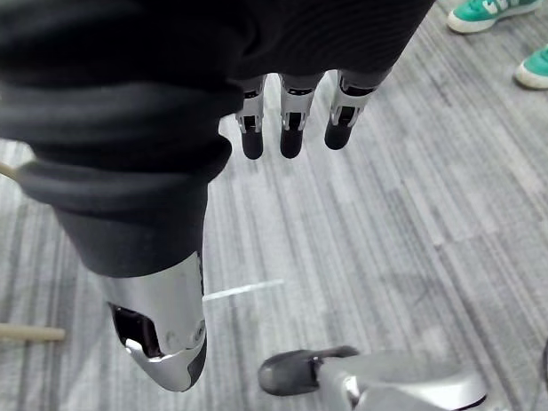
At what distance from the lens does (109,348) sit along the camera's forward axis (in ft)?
1.876

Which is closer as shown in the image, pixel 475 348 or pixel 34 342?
pixel 475 348

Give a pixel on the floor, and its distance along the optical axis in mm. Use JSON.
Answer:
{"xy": [387, 217], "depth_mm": 619}

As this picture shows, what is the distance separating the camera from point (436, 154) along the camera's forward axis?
677 millimetres

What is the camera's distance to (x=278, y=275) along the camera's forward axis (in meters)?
0.595

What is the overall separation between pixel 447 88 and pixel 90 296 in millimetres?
1084

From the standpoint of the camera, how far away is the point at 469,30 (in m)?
0.827

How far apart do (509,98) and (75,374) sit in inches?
48.97

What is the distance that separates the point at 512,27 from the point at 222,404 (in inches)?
49.69

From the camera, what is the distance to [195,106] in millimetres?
48

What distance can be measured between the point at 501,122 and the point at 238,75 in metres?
0.871

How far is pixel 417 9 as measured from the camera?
6.6 centimetres

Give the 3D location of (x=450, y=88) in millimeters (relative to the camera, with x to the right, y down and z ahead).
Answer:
(482, -320, 760)

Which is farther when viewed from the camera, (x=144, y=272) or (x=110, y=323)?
(x=110, y=323)

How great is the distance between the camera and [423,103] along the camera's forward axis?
75.3cm

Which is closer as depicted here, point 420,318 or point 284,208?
point 420,318

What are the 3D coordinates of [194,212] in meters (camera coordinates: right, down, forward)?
(-0.018, 0.002, 0.061)

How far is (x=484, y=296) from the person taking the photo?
52.1 centimetres
